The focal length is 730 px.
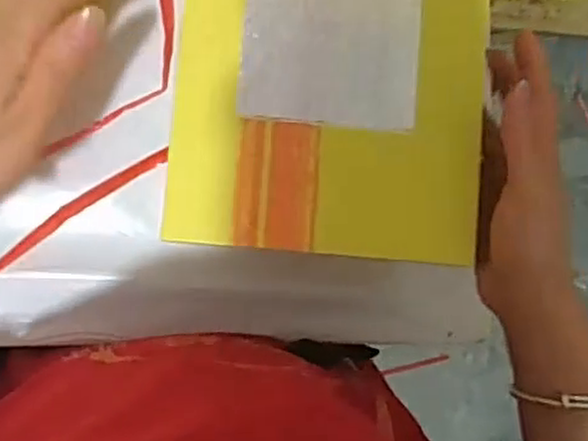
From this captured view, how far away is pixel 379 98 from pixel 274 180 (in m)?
0.071

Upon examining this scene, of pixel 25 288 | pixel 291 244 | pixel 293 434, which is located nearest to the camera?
pixel 293 434

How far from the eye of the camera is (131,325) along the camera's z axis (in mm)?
481

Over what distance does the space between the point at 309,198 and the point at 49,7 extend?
0.498ft

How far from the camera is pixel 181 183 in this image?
1.173ft

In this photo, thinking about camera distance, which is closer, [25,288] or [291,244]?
[291,244]

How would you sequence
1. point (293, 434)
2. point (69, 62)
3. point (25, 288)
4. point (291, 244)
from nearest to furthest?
1. point (293, 434)
2. point (69, 62)
3. point (291, 244)
4. point (25, 288)

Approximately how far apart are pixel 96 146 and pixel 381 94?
19.1cm

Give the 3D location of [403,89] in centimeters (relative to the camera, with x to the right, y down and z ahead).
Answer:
(5.6, -6.8, 37.8)

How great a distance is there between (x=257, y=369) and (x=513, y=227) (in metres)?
0.145

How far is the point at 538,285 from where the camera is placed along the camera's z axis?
371 millimetres

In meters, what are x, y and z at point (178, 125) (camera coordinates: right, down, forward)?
(-0.057, -0.047, 0.356)

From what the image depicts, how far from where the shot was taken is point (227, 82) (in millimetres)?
358

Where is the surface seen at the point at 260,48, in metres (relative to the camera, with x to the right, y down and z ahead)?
(-0.017, -0.087, 0.363)

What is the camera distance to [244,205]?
359 millimetres

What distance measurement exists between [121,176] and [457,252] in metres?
0.211

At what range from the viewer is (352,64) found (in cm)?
37.5

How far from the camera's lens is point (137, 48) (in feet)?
1.506

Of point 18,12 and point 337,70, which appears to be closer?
point 18,12

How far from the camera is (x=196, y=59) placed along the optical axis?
1.168 ft

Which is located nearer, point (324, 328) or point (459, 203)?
point (459, 203)

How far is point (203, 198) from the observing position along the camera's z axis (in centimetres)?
35.8

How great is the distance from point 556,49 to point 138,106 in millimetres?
1214
